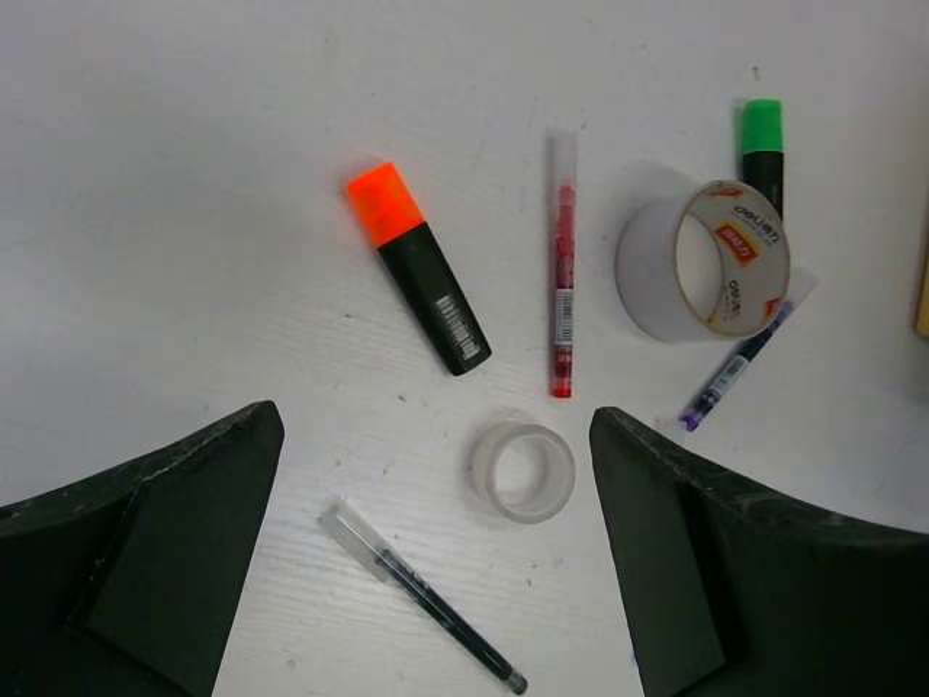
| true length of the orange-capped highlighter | 0.10 m |
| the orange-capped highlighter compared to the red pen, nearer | the orange-capped highlighter |
